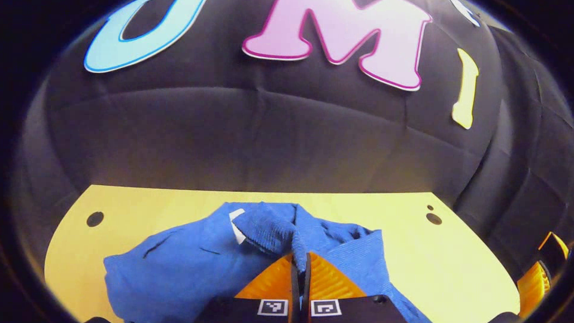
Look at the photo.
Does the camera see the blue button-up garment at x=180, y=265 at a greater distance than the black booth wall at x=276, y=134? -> no
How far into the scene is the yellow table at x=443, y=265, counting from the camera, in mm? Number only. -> 240
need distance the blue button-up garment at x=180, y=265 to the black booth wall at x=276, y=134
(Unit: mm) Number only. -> 316
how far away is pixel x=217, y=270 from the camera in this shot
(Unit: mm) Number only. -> 225
